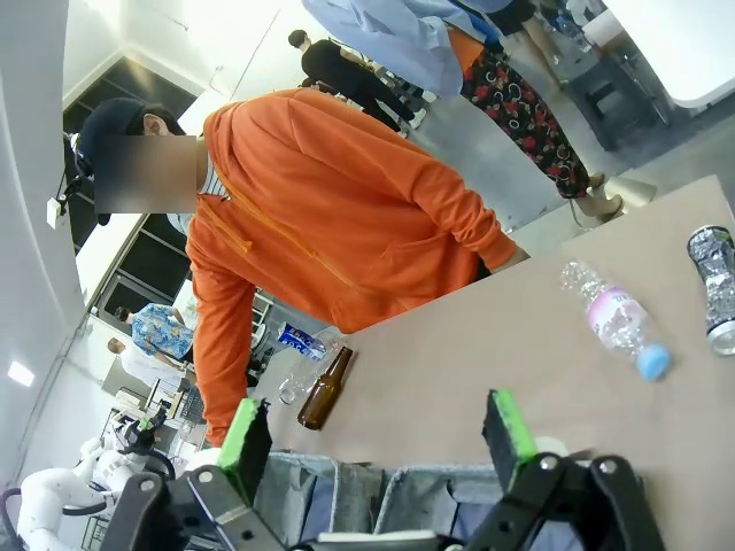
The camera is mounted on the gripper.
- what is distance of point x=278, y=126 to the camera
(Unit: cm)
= 70
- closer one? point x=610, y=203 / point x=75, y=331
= point x=610, y=203
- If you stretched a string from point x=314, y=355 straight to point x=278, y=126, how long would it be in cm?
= 58
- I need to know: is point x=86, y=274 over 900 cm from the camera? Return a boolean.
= false
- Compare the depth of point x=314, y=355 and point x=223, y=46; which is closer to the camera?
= point x=314, y=355
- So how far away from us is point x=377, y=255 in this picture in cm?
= 84
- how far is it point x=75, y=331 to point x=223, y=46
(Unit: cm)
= 455
